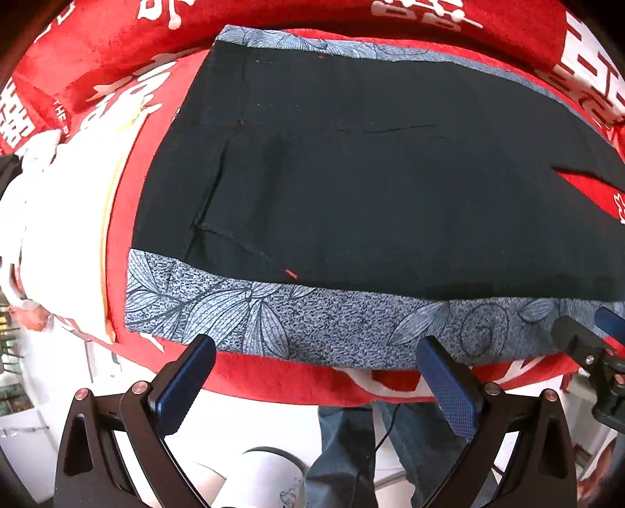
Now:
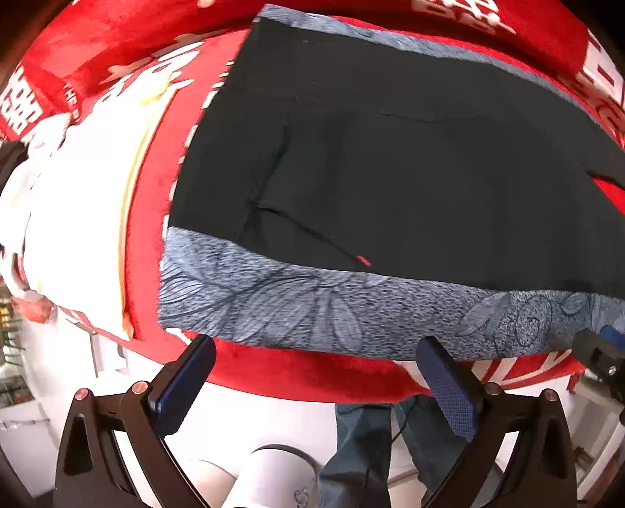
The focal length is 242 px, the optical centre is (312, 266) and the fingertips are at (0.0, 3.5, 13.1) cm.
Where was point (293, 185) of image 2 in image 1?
[230, 207]
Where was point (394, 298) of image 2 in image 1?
[319, 308]
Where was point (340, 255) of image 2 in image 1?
[272, 269]
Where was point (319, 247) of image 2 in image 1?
[254, 262]
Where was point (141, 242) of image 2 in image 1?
[117, 257]
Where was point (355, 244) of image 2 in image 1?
[284, 259]
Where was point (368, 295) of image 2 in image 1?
[293, 305]
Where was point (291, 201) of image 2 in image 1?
[227, 222]
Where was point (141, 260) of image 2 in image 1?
[118, 273]
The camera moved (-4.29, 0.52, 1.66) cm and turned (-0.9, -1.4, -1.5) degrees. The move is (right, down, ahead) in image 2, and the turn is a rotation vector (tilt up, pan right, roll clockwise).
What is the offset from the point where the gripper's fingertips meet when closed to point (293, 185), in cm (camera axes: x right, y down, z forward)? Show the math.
Match in image 1: (230, 207)
Lens distortion: too large to triangulate
Depth by eye ≈ 14.6 cm
Right of the camera ≈ -1.2 cm
Down from the camera ≈ -5.1 cm
From the fingertips = (right, down, depth) − fingertips = (-1.2, -5.1, 14.6) − (0.0, 3.5, 13.1) = (-1.2, -8.6, 1.5) cm
Between the fingers? no
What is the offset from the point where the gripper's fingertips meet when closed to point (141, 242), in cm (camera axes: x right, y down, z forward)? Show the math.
Match in image 1: (117, 257)
Lens distortion: too large to triangulate
Depth by eye ≈ 19.7 cm
Right of the camera ≈ -17.2 cm
Down from the camera ≈ -2.3 cm
From the fingertips = (right, down, depth) − fingertips = (-17.2, -2.3, 19.7) − (0.0, 3.5, 13.1) = (-17.2, -5.8, 6.6) cm
Between the fingers? no
